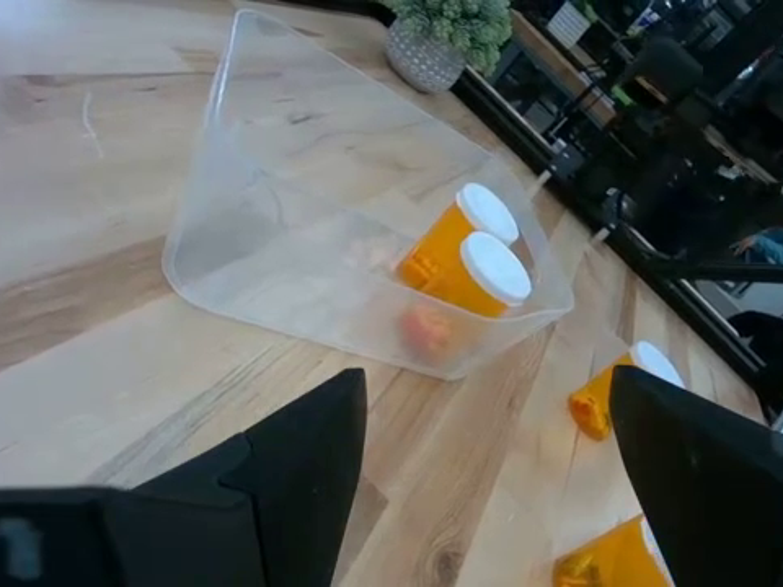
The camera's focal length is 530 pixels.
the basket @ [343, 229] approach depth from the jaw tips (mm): 232
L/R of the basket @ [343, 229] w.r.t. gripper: left
